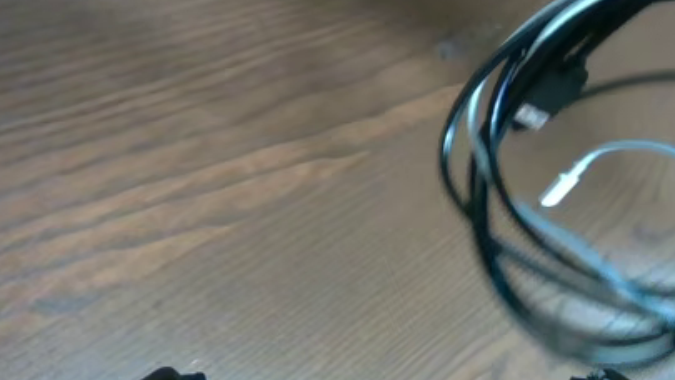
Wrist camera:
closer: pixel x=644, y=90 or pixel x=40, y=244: pixel x=40, y=244
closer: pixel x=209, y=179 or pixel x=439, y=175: pixel x=209, y=179
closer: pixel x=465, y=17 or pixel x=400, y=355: pixel x=400, y=355
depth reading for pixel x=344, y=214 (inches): 13.7
